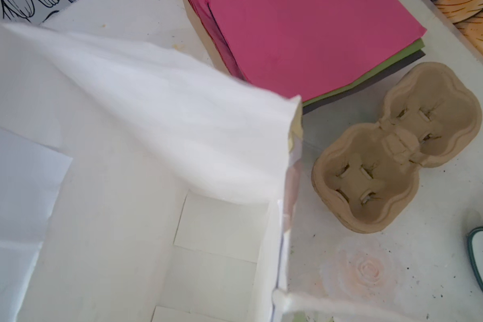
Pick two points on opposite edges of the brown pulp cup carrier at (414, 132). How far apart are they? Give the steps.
Physical span: about 21.5 cm
Edges: (331, 211), (464, 86)
Apparent span = sqrt((464 - 331)^2 + (211 - 86)^2) = 183 px
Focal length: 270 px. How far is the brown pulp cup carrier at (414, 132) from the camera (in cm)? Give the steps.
Distance = focal length * physical span / apparent span = 270 * 21.5 / 183 = 31.7 cm
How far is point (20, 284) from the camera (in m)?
0.14
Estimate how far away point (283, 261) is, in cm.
8.7
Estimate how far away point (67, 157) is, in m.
0.14
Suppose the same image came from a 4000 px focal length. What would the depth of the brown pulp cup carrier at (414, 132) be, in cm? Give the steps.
Distance = focal length * physical span / apparent span = 4000 * 21.5 / 183 = 469.9 cm
